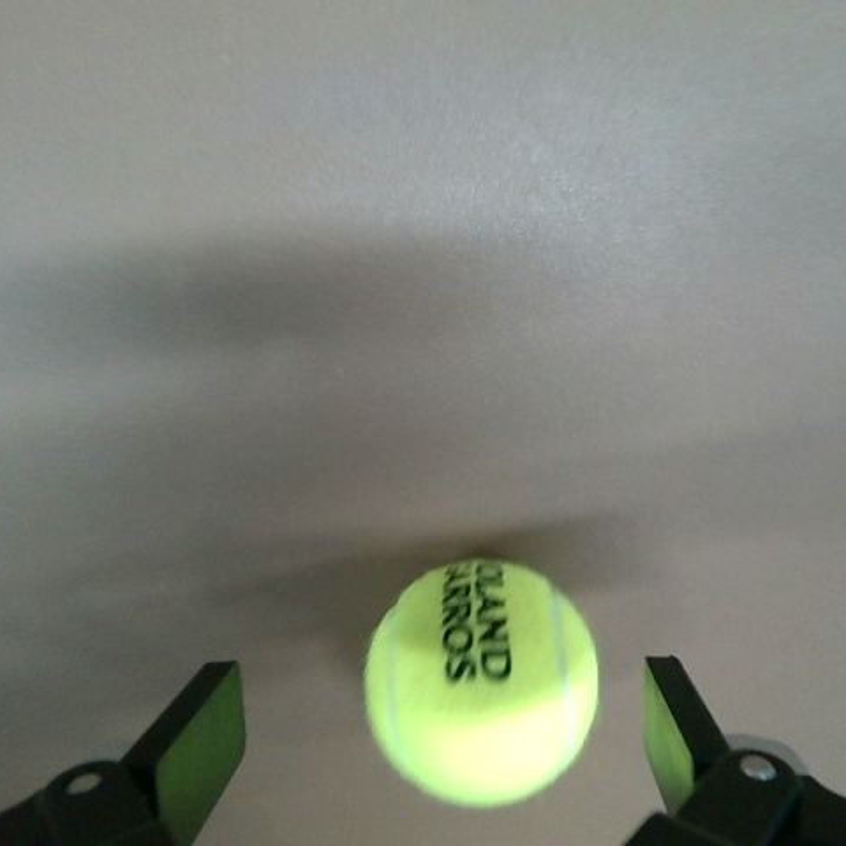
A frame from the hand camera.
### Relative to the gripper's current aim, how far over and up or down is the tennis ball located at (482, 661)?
9 mm right, 1 mm up.

